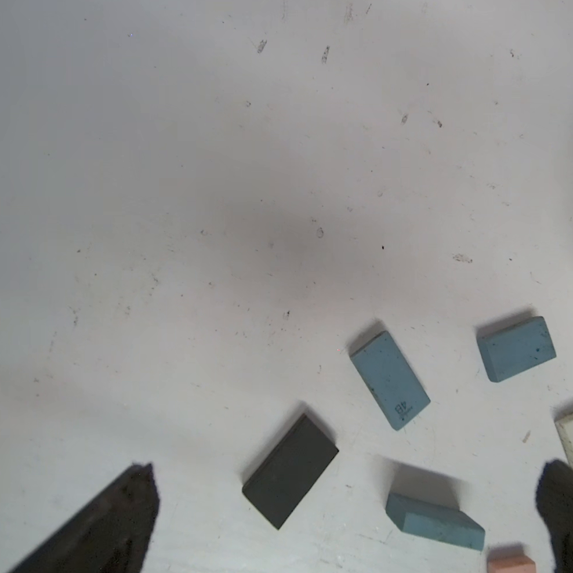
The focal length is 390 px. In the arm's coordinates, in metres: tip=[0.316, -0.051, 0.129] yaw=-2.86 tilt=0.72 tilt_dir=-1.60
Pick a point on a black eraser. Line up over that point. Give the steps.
Black eraser: pixel (290, 478)
Where the gripper would land: (285, 409)
Offset right in the image ≈ 0.003 m
Offset up in the image ≈ -0.030 m
Image right, in the arm's axes = (cos(yaw), sin(yaw)) = (cos(-2.86), sin(-2.86)) = (-0.961, -0.278)
Image up, in the arm's axes = (-sin(yaw), cos(yaw)) = (0.278, -0.961)
Move = offset right × image right + offset up × image up = 0.003 × (-0.961, -0.278) + (-0.030) × (0.278, -0.961) = (-0.011, 0.028) m
Goal = tip + move = (0.316, -0.051) + (-0.011, 0.028) = (0.305, -0.023) m
Distance to move = √((-0.011)² + 0.028²) = 0.030 m
Lined up to begin with (within 0.02 m)? 0.030 ≥ 0.02, so no
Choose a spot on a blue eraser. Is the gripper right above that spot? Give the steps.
Blue eraser: pixel (435, 520)
Where the gripper would land: (285, 409)
Offset right in the image ≈ 0.072 m
Offset up in the image ≈ -0.049 m
Image right, in the arm's axes = (cos(yaw), sin(yaw)) = (cos(-2.86), sin(-2.86)) = (-0.961, -0.278)
Image up, in the arm's axes = (-sin(yaw), cos(yaw)) = (0.278, -0.961)
Move = offset right × image right + offset up × image up = 0.072 × (-0.961, -0.278) + (-0.049) × (0.278, -0.961) = (-0.083, 0.027) m
Goal = tip + move = (0.316, -0.051) + (-0.083, 0.027) = (0.233, -0.024) m
Distance to move = √((-0.083)² + 0.027²) = 0.087 m
Lined up (within 0.02 m)? 0.087 ≥ 0.02, so no
